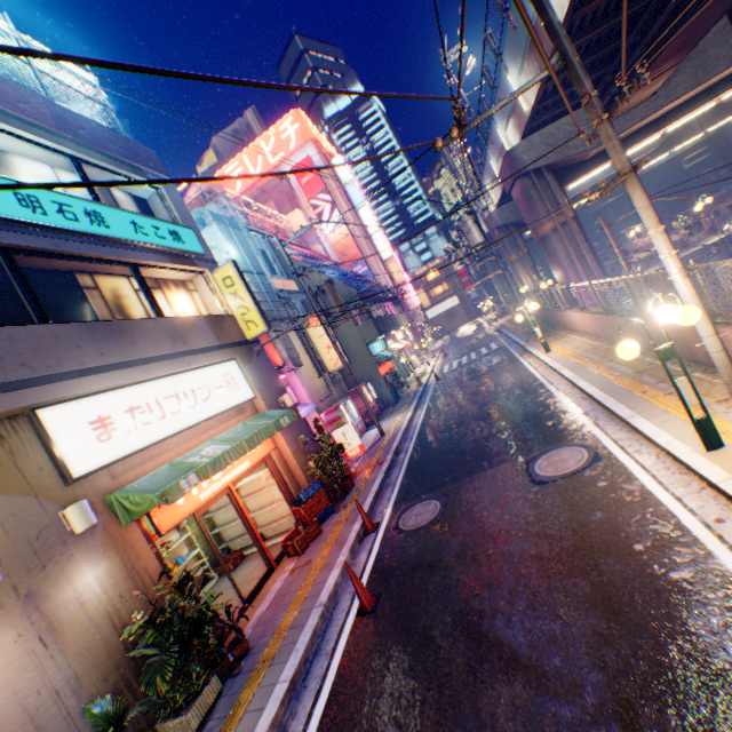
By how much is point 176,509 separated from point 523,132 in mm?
20565

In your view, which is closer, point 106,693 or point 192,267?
point 106,693

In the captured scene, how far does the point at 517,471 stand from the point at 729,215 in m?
21.9

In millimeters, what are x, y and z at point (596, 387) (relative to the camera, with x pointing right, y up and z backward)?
(5987, -550, -9508)

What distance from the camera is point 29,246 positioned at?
6.89m

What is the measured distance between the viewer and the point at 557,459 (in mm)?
7598

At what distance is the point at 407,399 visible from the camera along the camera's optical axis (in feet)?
71.7

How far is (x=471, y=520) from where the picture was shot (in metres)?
7.07

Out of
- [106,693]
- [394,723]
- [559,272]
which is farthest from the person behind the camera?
[559,272]

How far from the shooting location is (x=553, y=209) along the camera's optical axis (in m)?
18.8

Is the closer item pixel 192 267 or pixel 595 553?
pixel 595 553

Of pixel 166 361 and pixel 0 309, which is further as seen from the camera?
pixel 166 361

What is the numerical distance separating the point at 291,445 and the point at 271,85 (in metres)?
9.61

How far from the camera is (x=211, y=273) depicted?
38.6ft

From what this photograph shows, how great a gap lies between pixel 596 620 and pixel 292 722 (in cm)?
405

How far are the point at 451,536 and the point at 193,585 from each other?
4.82m

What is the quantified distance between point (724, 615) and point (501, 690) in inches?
89.5

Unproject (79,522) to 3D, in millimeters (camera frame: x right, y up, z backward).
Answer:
(-4293, -2339, -5484)

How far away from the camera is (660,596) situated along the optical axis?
3.95 meters

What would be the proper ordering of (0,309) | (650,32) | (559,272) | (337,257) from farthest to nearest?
(337,257)
(559,272)
(650,32)
(0,309)

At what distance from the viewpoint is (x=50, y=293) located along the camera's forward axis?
24.7 ft

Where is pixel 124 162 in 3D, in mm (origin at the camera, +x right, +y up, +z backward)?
(-6940, 5824, -10500)

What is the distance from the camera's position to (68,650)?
502 cm
